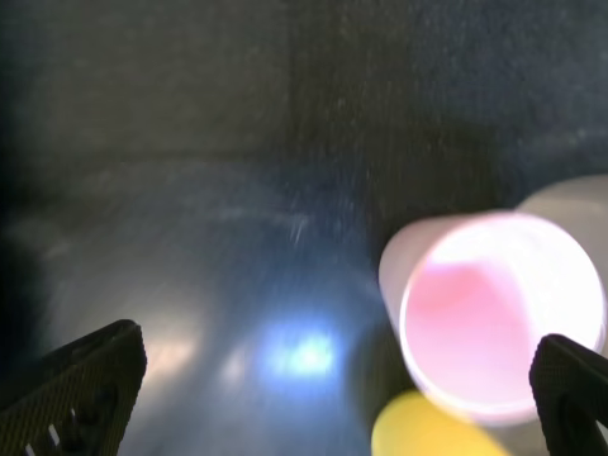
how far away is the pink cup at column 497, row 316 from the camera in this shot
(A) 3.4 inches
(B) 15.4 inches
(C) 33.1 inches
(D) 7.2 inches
D
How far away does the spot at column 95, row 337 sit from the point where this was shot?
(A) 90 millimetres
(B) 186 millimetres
A
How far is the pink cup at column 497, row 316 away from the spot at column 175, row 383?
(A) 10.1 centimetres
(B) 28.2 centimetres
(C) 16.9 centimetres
C
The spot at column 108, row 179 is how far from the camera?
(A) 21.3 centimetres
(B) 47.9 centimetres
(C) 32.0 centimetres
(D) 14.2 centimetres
A
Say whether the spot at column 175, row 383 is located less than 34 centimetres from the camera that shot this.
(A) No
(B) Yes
B
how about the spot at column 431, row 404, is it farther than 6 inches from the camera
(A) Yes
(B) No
A
